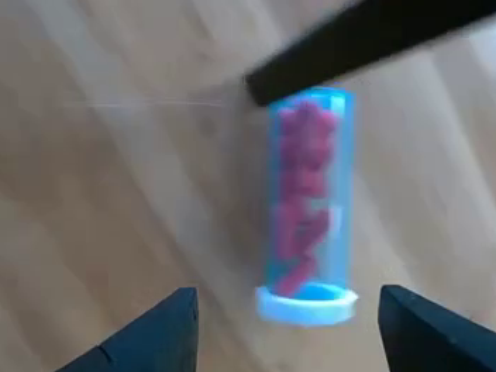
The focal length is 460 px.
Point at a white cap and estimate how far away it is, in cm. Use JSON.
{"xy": [323, 309], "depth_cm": 12.4}
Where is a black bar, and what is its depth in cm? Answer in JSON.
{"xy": [423, 4], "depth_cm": 6.7}
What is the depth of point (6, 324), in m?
0.12
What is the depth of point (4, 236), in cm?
11.5
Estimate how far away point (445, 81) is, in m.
0.15
